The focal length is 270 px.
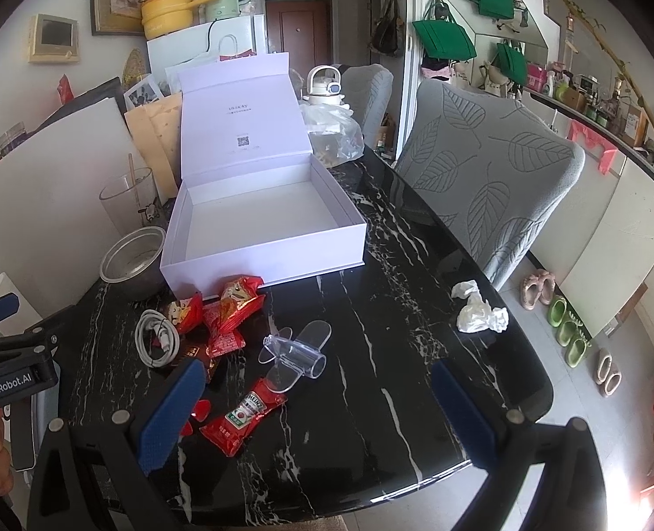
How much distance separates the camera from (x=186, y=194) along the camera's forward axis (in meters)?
0.384

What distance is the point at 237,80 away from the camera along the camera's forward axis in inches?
17.16

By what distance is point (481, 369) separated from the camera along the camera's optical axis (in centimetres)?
21.8

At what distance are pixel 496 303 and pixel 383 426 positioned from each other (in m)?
0.200

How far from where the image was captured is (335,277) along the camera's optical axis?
305 millimetres

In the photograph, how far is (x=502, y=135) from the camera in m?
0.401

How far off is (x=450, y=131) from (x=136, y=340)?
0.662 m

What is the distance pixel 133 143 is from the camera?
0.353 metres

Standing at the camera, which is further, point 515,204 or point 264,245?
point 515,204

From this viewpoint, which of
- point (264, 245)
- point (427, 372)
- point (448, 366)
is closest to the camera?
point (448, 366)

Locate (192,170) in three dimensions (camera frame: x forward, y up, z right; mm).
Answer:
(384, 159, -218)

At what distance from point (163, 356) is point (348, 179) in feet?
1.333

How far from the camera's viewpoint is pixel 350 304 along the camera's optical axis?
277 millimetres

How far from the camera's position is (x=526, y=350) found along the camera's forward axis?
22.7cm

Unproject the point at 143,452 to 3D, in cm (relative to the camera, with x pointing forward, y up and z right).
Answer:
(4.8, -5.2, -5.1)

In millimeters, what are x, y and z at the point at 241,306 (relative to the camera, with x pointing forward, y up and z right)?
(230, -36, -76)

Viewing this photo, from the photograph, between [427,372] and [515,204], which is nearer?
[427,372]

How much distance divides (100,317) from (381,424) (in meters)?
0.349

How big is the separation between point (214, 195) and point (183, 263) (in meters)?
0.222

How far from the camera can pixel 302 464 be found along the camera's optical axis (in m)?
0.164

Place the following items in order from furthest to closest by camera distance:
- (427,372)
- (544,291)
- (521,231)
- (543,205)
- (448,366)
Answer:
(544,291)
(521,231)
(543,205)
(427,372)
(448,366)

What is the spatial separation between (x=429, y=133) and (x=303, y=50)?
149.36 inches

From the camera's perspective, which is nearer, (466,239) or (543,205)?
(543,205)
